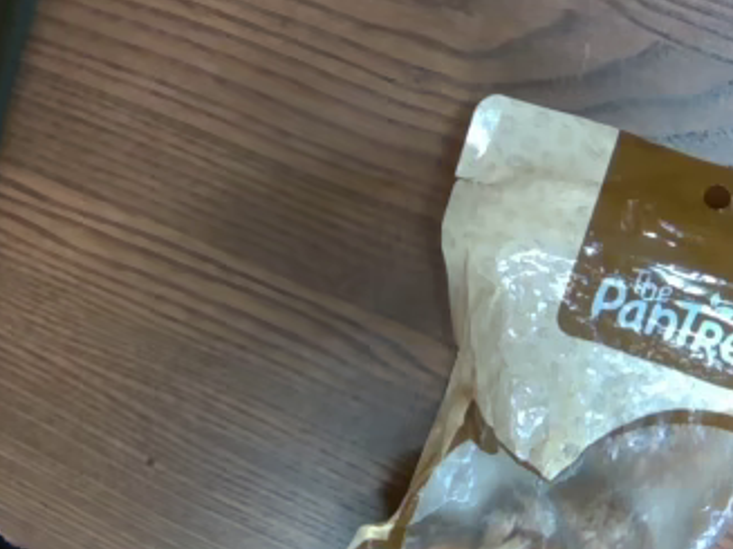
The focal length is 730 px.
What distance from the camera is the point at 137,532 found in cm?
30.8

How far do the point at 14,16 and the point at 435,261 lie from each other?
183 millimetres

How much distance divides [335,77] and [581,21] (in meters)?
0.086

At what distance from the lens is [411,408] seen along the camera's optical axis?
0.275m

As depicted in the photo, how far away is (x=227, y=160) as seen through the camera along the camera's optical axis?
27.7cm

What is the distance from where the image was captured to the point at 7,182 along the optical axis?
0.297 meters

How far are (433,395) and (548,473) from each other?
0.181 ft

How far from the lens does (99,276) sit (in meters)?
0.294

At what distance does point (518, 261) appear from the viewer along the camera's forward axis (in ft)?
0.729

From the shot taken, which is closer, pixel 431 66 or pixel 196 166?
pixel 431 66

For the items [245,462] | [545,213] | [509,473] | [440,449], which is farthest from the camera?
[245,462]

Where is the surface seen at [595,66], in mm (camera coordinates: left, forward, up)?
(-76, 245, 69)

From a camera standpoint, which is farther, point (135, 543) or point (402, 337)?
point (135, 543)

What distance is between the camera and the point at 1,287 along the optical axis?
0.305m

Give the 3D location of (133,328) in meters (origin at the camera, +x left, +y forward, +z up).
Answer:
(0.094, 0.295, -0.022)

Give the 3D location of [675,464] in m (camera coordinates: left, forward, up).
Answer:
(-0.095, 0.218, -0.058)

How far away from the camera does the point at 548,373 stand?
0.227 m

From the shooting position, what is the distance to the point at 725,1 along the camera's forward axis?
0.770 feet

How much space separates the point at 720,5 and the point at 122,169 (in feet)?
0.716

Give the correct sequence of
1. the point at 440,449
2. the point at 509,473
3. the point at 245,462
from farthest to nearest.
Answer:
the point at 245,462
the point at 440,449
the point at 509,473

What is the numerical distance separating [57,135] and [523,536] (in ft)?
0.756

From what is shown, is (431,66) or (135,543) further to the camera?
(135,543)

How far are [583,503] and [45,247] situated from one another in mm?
228
